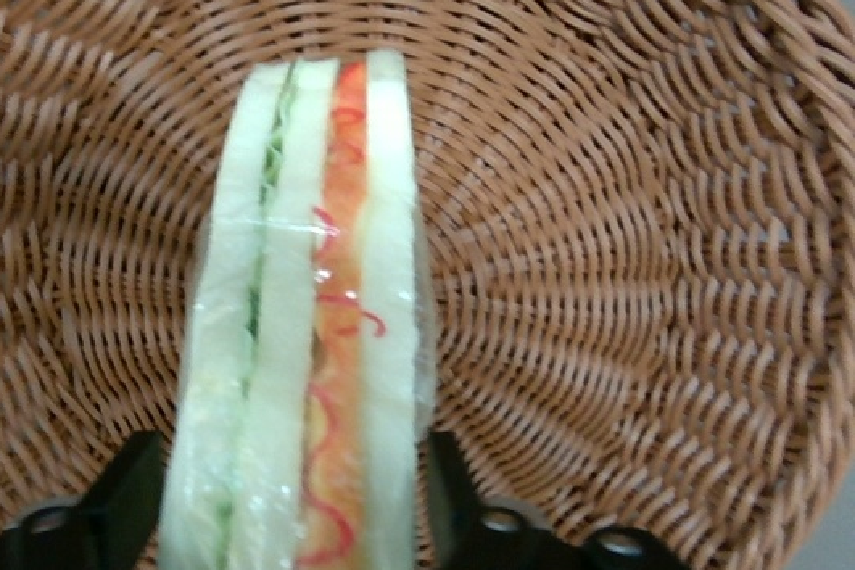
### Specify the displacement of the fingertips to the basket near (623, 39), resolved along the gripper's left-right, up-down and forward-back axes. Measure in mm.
98 to the right, 113 up, 46 forward

